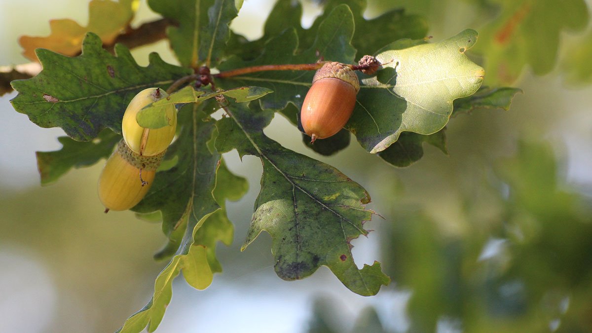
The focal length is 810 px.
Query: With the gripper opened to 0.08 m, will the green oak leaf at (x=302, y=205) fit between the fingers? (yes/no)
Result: Yes.
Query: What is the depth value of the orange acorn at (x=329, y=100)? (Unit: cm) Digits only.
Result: 26.9
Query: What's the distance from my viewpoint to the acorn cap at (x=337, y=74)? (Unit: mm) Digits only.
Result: 275
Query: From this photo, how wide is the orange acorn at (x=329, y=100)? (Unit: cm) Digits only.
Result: 1.6
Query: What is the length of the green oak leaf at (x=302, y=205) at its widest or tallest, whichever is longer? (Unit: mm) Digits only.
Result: 76
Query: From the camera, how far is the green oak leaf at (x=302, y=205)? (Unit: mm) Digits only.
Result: 266
